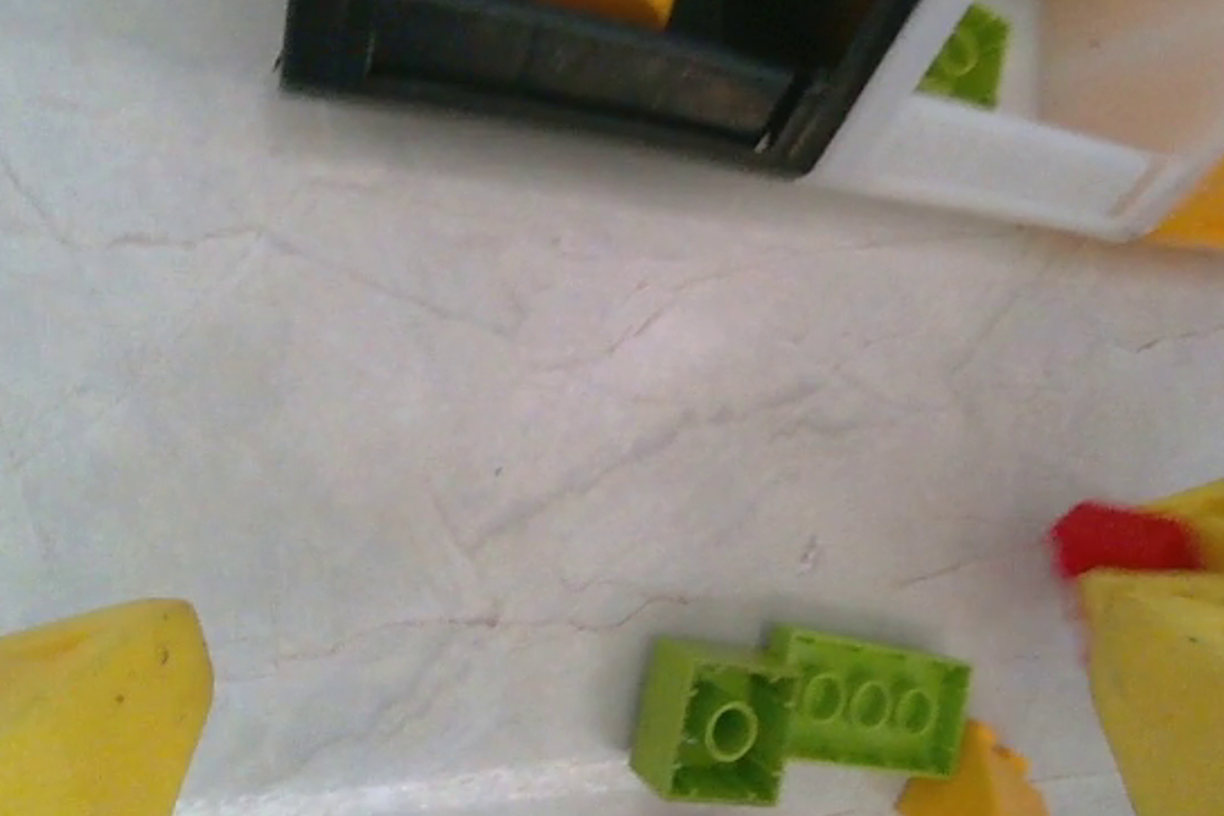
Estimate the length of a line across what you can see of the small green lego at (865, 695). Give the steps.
True span ≈ 3.2 cm
Edge pixels: (856, 764), (872, 643)
Apparent span = √((872 − 856)² + (764 − 643)²) = 122 px
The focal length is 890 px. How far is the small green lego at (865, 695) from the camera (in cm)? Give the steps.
Depth = focal length × true span / apparent span = 890 × 3.2 / 122 = 23.3 cm
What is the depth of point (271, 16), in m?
0.191
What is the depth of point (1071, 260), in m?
0.294
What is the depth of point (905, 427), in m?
0.260
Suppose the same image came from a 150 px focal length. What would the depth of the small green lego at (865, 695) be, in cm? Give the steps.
Depth = focal length × true span / apparent span = 150 × 3.2 / 122 = 3.9 cm
